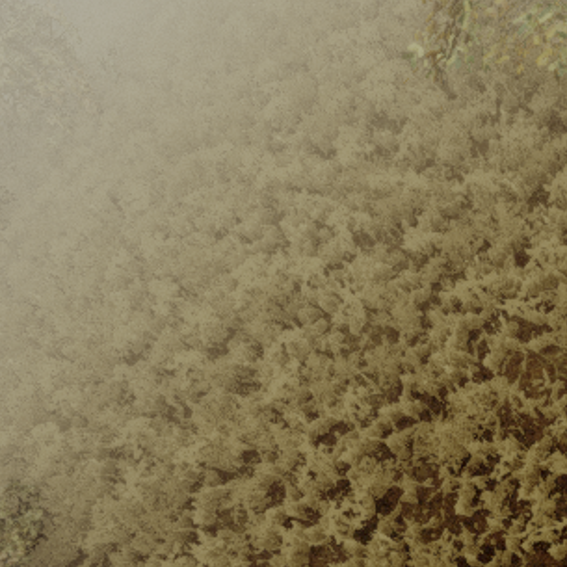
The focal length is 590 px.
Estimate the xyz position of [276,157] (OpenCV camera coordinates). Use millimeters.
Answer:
(-53, -2158, 10258)

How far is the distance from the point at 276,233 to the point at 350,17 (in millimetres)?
4645

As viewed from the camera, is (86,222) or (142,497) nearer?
(142,497)

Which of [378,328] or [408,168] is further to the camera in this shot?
[408,168]

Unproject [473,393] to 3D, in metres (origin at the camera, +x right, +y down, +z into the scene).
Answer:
(1.99, 1.14, 5.96)

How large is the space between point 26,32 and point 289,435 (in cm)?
1258

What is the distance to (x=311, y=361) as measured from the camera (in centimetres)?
736

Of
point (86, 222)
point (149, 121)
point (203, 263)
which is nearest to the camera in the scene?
point (203, 263)

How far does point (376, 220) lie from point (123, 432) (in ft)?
14.6

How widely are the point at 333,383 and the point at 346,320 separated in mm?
951

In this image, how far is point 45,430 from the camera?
9702 mm

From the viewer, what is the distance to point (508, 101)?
26.5 feet

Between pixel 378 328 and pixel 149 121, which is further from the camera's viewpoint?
pixel 149 121

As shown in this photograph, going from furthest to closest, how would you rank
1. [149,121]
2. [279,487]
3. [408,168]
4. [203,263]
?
[149,121] > [203,263] > [408,168] > [279,487]

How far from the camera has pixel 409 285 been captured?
298 inches

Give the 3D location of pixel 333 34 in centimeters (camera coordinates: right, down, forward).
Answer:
(97, -456, 1077)

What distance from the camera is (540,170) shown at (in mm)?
6889

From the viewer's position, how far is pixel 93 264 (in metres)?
12.4

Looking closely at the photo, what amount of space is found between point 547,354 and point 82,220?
30.7 feet

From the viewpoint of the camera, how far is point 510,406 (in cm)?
602

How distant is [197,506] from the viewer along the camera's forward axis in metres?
7.54

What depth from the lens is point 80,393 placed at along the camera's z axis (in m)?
9.95

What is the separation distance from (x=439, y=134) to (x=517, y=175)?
1.51 m
